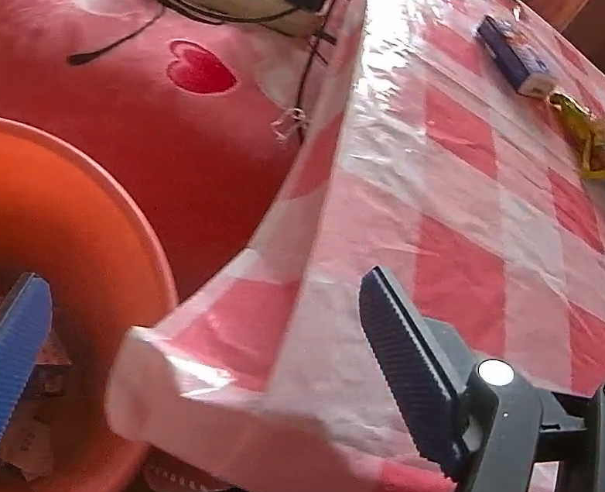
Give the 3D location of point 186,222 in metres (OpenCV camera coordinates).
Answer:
(-0.073, -0.014, 0.295)

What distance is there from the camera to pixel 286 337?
152mm

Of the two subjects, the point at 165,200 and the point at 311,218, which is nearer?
the point at 311,218

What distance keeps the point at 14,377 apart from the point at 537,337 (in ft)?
0.72

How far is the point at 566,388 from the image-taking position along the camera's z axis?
8.23 inches

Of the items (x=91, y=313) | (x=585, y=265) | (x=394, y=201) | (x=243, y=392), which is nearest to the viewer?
(x=243, y=392)

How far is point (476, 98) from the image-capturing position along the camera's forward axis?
12.05 inches

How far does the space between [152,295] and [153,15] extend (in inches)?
9.52

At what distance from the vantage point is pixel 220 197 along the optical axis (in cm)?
29.6

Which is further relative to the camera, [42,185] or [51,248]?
[51,248]

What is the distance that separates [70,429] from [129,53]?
30.5 cm

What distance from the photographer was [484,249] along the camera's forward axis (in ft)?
0.74

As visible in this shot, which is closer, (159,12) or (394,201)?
(394,201)

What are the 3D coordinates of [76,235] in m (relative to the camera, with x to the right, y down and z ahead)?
(-0.134, -0.003, 0.263)

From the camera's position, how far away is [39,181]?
23.5cm

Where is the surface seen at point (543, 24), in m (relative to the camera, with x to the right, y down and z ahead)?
(0.342, -0.271, 0.534)

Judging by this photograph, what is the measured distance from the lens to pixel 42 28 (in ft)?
0.93

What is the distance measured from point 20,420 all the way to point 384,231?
1.029ft

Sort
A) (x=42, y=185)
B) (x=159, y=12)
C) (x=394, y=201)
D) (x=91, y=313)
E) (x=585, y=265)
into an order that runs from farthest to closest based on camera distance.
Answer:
(x=159, y=12)
(x=91, y=313)
(x=585, y=265)
(x=42, y=185)
(x=394, y=201)

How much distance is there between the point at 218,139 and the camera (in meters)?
0.30

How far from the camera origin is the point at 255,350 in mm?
173

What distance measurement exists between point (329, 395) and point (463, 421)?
0.259 ft

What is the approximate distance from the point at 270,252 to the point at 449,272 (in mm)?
83
